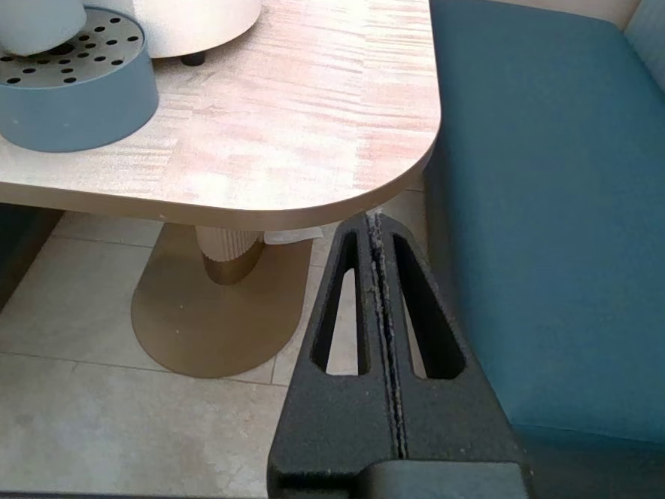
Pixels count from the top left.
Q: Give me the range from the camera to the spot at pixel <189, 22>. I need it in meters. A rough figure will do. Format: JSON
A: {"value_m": 0.40}
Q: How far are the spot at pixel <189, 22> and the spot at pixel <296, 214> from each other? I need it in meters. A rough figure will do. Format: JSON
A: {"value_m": 0.20}
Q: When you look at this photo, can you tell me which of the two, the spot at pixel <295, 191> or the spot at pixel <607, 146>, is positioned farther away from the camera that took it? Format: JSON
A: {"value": "spot at pixel <607, 146>"}
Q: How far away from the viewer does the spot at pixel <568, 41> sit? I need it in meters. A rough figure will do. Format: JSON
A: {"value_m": 1.17}
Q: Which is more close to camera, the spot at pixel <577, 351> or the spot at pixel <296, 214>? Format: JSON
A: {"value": "spot at pixel <296, 214>"}
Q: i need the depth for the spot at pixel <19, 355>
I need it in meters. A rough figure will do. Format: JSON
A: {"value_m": 1.00}
